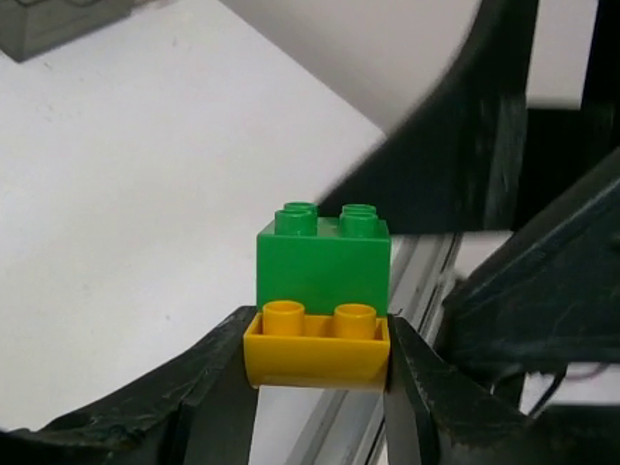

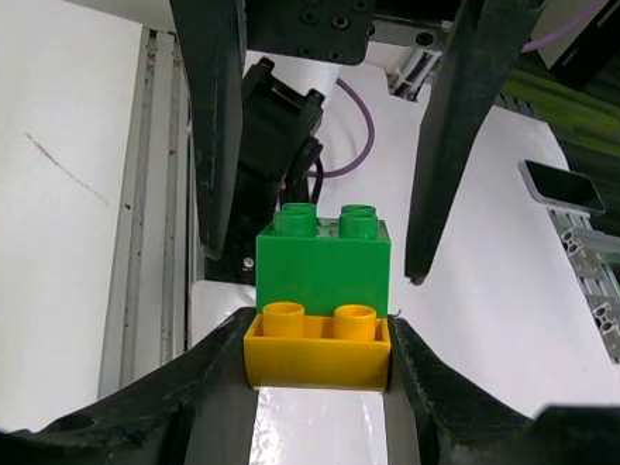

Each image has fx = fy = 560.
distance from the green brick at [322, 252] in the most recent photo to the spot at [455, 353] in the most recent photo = 47 cm.
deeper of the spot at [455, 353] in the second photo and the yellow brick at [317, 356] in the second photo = The spot at [455, 353] in the second photo.
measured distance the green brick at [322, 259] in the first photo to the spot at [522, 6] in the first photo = 12 cm.
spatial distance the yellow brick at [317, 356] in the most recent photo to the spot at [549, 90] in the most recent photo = 364 cm.
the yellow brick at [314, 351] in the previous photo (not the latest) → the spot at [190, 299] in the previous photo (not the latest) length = 34 cm.
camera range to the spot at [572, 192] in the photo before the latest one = 10 cm.
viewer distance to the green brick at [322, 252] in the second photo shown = 13 cm.
